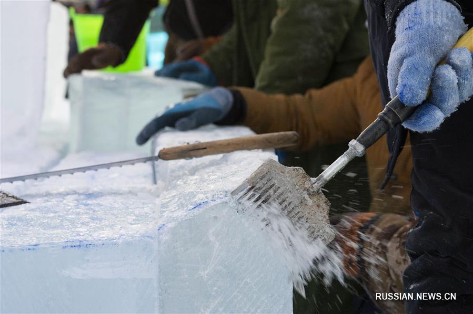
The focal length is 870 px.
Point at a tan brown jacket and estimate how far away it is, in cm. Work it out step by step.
Location: (336, 126)
Endpoints: (235, 87), (409, 174)
Apparent size = √((409 - 235)² + (174 - 87)²) = 195 px
Actual size ≈ 41.0 cm
Distance = focal length × actual size / apparent size = 870 × 41.0 / 195 = 182.9 cm
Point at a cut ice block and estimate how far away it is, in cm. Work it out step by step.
Location: (118, 108)
Endpoints: (71, 124), (199, 84)
Apparent size = √((199 - 71)² + (124 - 84)²) = 134 px
Actual size ≈ 32.7 cm
Distance = focal length × actual size / apparent size = 870 × 32.7 / 134 = 212.3 cm
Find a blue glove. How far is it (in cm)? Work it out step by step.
Location: (191, 113)
Endpoints: (136, 137), (232, 96)
Apparent size = √((232 - 136)² + (137 - 96)²) = 104 px
Actual size ≈ 20.7 cm
Distance = focal length × actual size / apparent size = 870 × 20.7 / 104 = 173.2 cm
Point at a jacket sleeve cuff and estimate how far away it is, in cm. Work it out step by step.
Location: (234, 111)
Endpoints: (228, 125), (241, 93)
Apparent size = √((241 - 228)² + (125 - 93)²) = 35 px
Actual size ≈ 7.1 cm
Distance = focal length × actual size / apparent size = 870 × 7.1 / 35 = 176.5 cm
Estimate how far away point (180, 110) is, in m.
1.715
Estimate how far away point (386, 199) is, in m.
1.573
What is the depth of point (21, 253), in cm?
119.2
